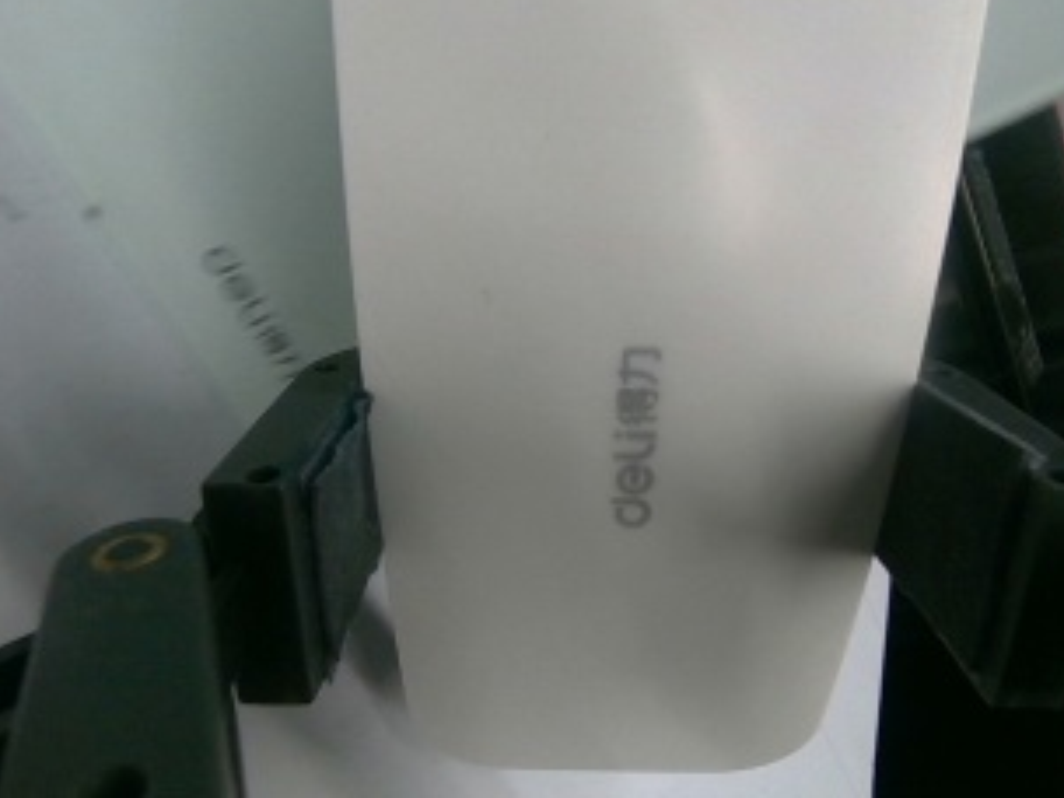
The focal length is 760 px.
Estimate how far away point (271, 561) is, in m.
0.07
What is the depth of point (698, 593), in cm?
9.4
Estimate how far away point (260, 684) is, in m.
0.07
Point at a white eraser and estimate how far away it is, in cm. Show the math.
Location: (645, 362)
Opposite edges: (365, 364), (915, 364)
Apparent span = 915 − 365 = 550 px
True span ≈ 6.1 cm
Depth = focal length × true span / apparent span = 760 × 6.1 / 550 = 8.4 cm
